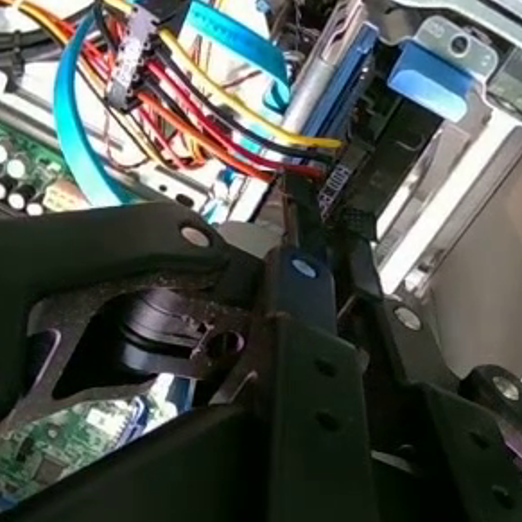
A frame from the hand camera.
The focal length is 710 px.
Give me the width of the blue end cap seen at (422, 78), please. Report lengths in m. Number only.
0.010
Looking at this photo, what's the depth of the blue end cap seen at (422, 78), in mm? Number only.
144
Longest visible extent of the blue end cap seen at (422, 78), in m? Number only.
0.016
